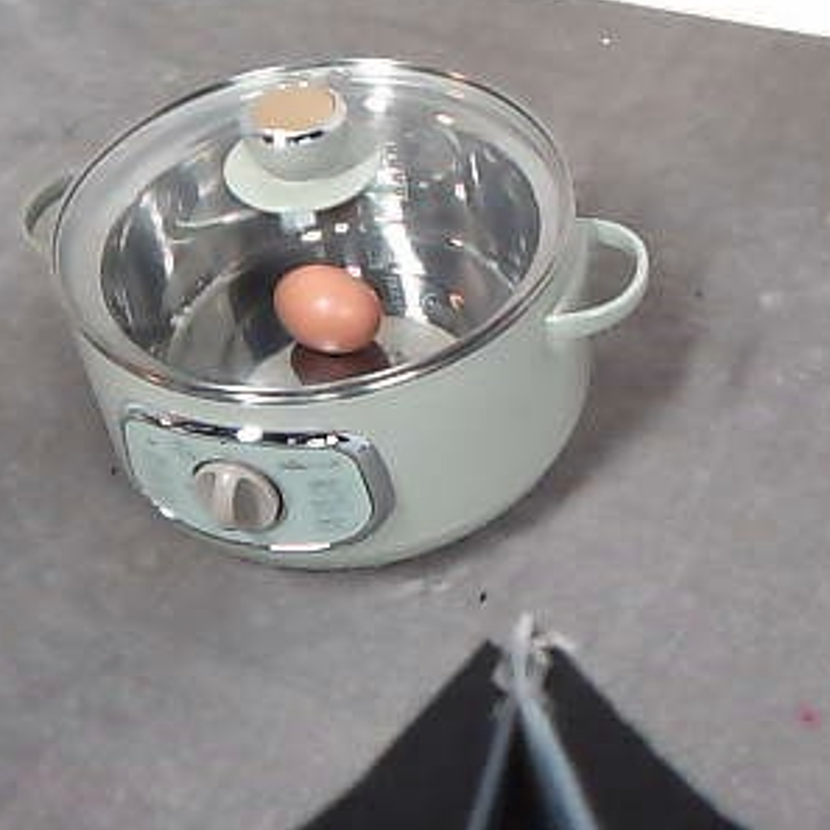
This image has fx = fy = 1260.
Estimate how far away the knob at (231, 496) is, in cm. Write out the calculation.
Actual span ≈ 3.5 cm
Opposite edges: (199, 496), (280, 496)
Apparent span = 280 − 199 = 81 px
Depth = focal length × actual span ÷ apparent span = 1260 × 3.5 ÷ 81 = 54.4 cm
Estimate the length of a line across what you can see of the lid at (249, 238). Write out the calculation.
Actual span ≈ 23.6 cm
Opposite edges: (53, 259), (570, 204)
Apparent span = √((570 − 53)² + (259 − 204)²) = 520 px
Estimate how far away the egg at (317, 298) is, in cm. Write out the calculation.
Actual span ≈ 5.2 cm
Opposite edges: (290, 271), (365, 346)
Apparent span = √((365 − 290)² + (346 − 271)²) = 106 px
Depth = focal length × actual span ÷ apparent span = 1260 × 5.2 ÷ 106 = 61.8 cm
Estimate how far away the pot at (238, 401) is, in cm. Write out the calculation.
Actual span ≈ 22.6 cm
Opposite edges: (101, 407), (575, 214)
Apparent span = √((575 − 101)² + (407 − 214)²) = 512 px
Depth = focal length × actual span ÷ apparent span = 1260 × 22.6 ÷ 512 = 55.6 cm
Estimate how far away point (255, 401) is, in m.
0.509
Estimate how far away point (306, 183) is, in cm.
54.2
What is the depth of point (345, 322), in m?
0.614
